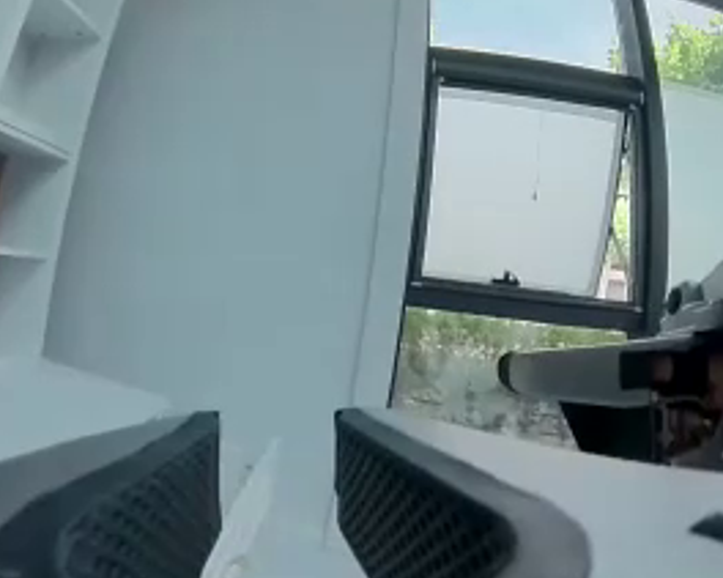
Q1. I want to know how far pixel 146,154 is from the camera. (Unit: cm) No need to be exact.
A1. Approximately 115 centimeters.

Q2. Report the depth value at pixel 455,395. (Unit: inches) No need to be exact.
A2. About 61 inches from the camera.

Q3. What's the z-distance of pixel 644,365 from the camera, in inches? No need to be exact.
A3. Approximately 8 inches.

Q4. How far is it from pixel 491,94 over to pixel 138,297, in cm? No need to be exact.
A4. Roughly 149 centimeters in a straight line.

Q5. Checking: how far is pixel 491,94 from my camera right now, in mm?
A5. I'd estimate 1521 millimeters.

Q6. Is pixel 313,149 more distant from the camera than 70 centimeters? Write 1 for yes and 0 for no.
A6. 1

